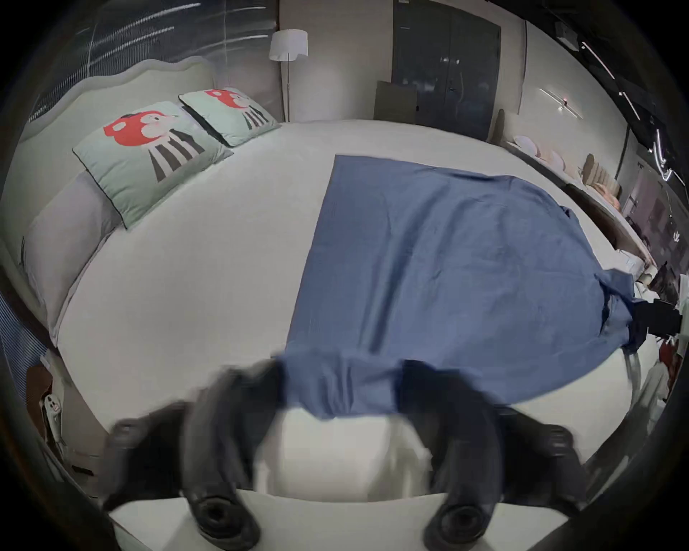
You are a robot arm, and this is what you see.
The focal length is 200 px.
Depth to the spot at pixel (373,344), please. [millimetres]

Looks like 150mm.

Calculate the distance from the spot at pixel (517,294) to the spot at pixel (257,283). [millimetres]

Just about 275mm.

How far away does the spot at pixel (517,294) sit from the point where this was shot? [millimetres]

The depth is 170mm.

